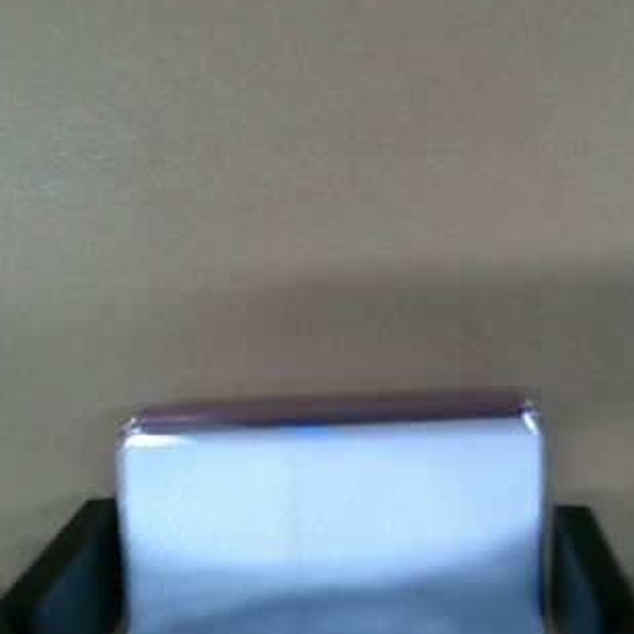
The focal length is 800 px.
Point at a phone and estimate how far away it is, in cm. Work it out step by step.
Position in the image: (337, 565)
Opposite edges: (126, 562), (540, 562)
Apparent size = 540 − 126 = 414 px
Actual size ≈ 7.3 cm
Depth = focal length × actual size / apparent size = 800 × 7.3 / 414 = 14.1 cm
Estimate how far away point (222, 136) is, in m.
0.16
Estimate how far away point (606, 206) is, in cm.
16.2
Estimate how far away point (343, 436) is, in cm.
13.9
